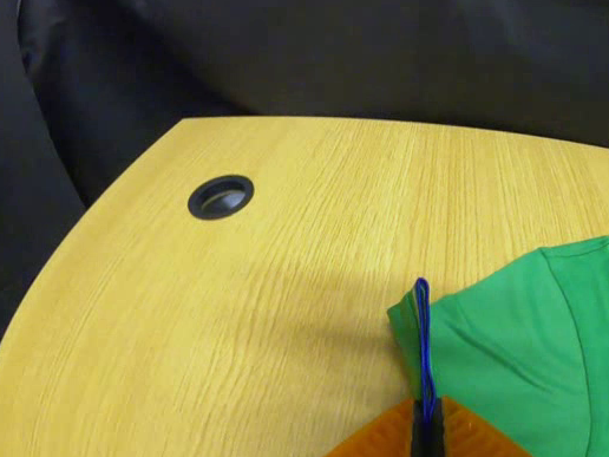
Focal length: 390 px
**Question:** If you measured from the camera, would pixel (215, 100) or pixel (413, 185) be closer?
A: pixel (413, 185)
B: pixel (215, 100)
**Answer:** A

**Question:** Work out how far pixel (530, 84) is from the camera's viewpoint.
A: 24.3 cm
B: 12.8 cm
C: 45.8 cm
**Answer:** B

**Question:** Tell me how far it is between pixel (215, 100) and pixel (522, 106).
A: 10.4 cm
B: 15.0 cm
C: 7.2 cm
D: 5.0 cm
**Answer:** B

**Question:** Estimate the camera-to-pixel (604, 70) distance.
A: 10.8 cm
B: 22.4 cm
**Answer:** A

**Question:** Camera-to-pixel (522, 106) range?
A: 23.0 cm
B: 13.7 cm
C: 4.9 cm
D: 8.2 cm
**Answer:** B

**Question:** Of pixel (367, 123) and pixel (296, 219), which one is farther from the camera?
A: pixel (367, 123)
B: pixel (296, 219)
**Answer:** A

